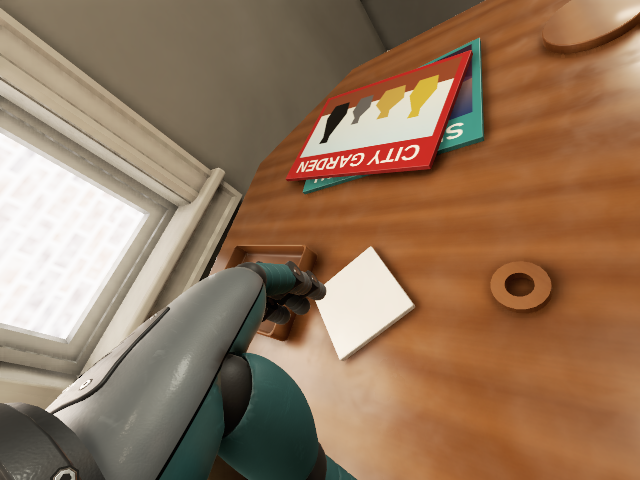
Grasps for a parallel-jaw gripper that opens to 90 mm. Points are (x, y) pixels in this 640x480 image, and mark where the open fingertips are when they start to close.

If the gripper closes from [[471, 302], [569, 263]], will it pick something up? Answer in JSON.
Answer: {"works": true}

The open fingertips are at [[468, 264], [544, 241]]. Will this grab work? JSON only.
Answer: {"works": false, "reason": "misses"}

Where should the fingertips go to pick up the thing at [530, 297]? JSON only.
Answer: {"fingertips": [[481, 298], [564, 276]]}

